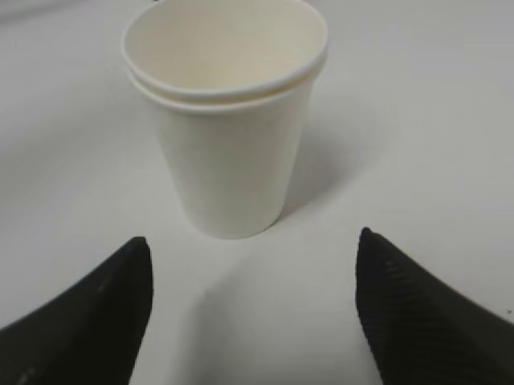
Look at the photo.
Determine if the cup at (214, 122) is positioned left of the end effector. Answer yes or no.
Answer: yes
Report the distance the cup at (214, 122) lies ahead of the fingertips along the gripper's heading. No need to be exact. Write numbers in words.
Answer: one inch
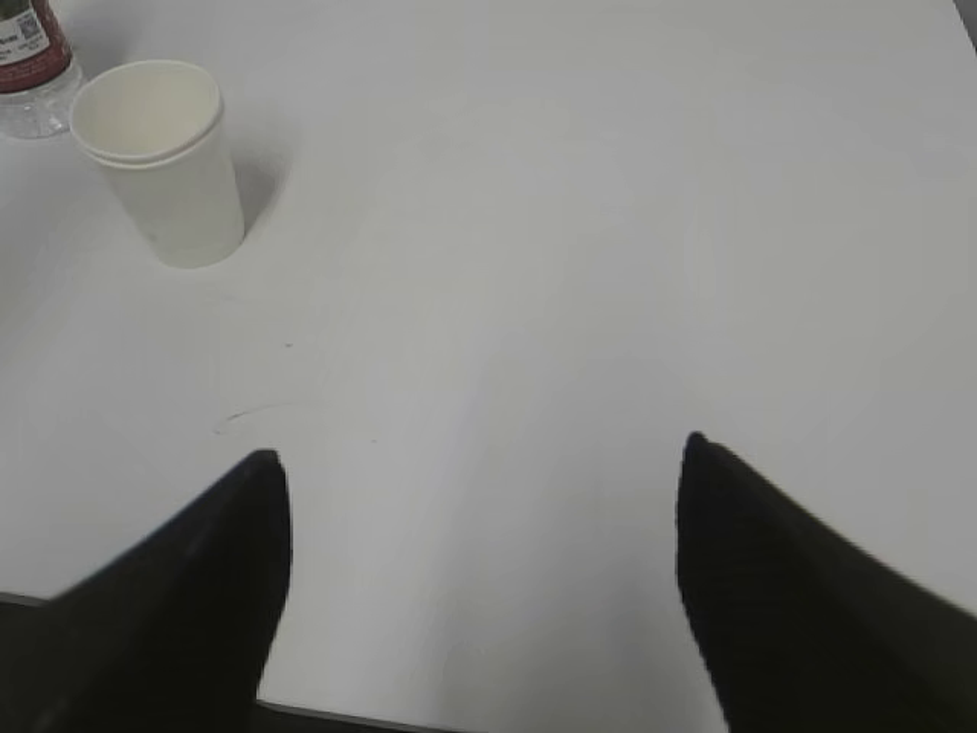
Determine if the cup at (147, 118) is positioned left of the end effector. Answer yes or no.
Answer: yes
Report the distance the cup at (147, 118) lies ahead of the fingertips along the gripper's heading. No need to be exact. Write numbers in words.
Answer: twelve inches
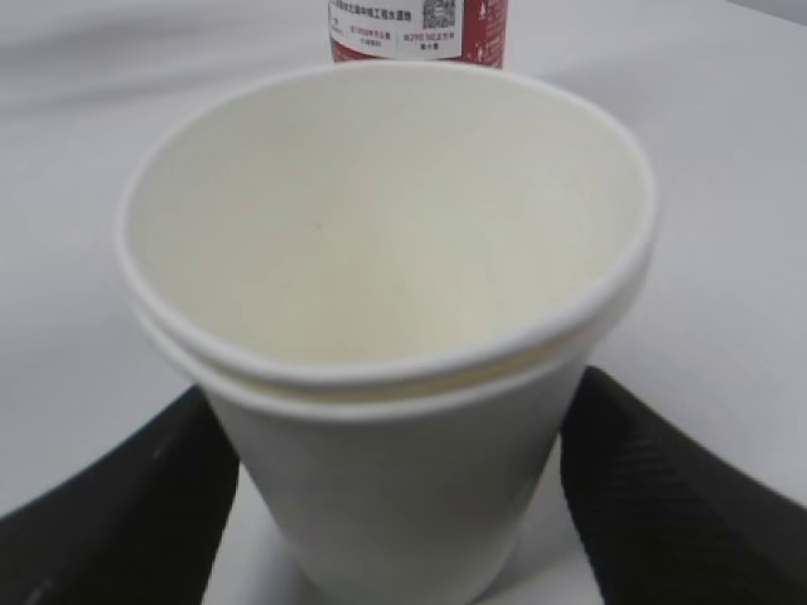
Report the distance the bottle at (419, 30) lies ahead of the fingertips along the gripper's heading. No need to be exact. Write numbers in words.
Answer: five inches
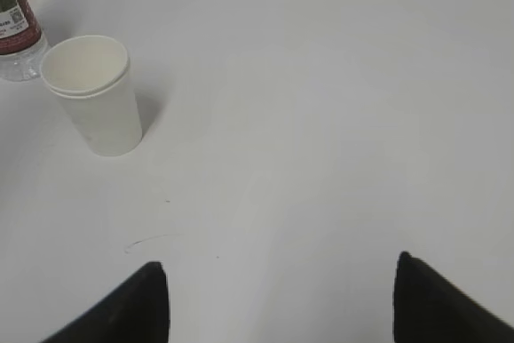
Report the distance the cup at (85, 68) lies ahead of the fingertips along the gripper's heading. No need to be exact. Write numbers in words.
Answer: twelve inches
